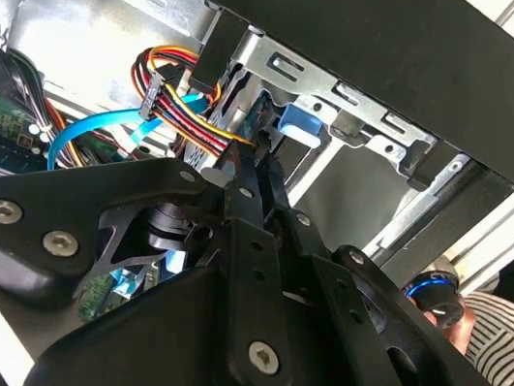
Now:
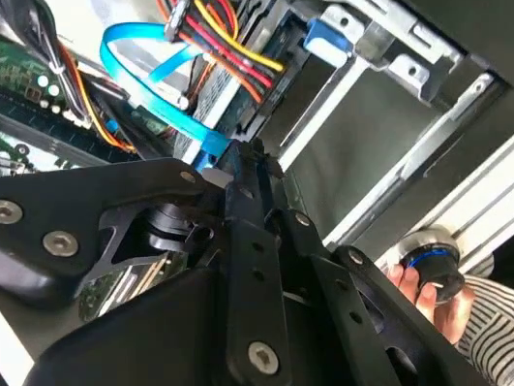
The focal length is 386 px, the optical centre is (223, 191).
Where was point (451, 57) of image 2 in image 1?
[426, 141]
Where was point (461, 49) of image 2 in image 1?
[434, 136]
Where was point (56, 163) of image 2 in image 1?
hidden
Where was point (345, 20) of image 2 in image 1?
[318, 105]
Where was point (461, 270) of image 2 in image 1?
[462, 293]
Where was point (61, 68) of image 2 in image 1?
[48, 126]
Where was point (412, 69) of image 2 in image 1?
[389, 147]
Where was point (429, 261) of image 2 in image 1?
[427, 290]
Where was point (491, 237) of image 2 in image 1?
[491, 262]
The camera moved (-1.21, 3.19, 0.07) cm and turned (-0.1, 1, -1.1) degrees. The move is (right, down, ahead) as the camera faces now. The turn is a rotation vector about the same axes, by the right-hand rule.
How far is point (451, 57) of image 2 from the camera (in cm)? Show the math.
In image 1: (426, 141)
Lens distortion: small
Without the rotation = (426, 141) rotated by (0.1, -1, 1.1) degrees = (418, 145)
Parallax in y = 145 - 57 = 88 px
Pixels from centre = 145 - 191 = -46 px
Depth = (focal length · move down - pixels from centre · move ahead) / parallax = (386 · 3.19 - (-46) · 0.07) / 88 = (1231.34 - (-3.22)) / 88 = 1234.56 / 88 = 14.0 cm
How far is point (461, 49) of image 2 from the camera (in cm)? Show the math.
In image 1: (434, 136)
Lens distortion: small
Without the rotation = (434, 136) rotated by (0.1, -1, 1.1) degrees = (426, 140)
Parallax in y = 140 - 49 = 91 px
Pixels from centre = 140 - 191 = -51 px
Depth = (focal length · move down - pixels from centre · move ahead) / parallax = (386 · 3.19 - (-51) · 0.07) / 91 = (1231.34 - (-3.57)) / 91 = 1234.91 / 91 = 13.6 cm
